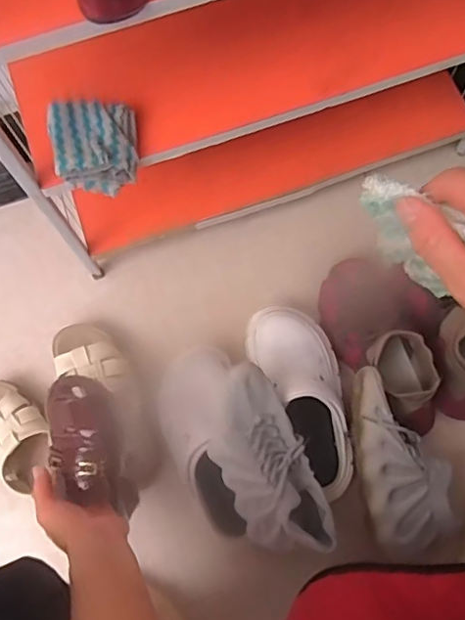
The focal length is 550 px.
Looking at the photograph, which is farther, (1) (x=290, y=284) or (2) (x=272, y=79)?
(1) (x=290, y=284)

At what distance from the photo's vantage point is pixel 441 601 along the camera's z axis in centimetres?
44.2

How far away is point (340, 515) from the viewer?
2.384 feet

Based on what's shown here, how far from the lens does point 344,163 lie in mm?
809

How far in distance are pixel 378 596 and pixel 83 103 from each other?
0.557 metres

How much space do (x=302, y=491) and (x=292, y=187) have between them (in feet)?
1.415

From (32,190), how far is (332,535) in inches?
19.99

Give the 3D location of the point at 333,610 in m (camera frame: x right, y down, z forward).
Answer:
(0.086, 0.258, 0.480)

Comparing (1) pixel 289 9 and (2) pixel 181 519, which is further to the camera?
(2) pixel 181 519

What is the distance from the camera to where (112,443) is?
582 millimetres

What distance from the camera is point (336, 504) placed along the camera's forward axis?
72.8 centimetres

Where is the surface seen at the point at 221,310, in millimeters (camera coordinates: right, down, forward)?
(-17, 1, 845)

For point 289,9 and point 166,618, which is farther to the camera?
point 166,618

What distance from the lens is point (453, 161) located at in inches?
35.91

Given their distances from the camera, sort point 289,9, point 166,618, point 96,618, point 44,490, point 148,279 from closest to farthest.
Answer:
point 96,618
point 44,490
point 289,9
point 166,618
point 148,279

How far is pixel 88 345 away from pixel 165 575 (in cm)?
31.7

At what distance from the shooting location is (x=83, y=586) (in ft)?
1.423

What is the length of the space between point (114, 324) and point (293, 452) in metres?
0.342

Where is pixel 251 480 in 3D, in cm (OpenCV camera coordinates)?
(2.0, 18.9, 61.7)

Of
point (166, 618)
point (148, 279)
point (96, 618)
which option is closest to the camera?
point (96, 618)

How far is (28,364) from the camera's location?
81.6 centimetres

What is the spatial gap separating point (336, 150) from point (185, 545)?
58.2cm

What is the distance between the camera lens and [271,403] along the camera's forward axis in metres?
0.652
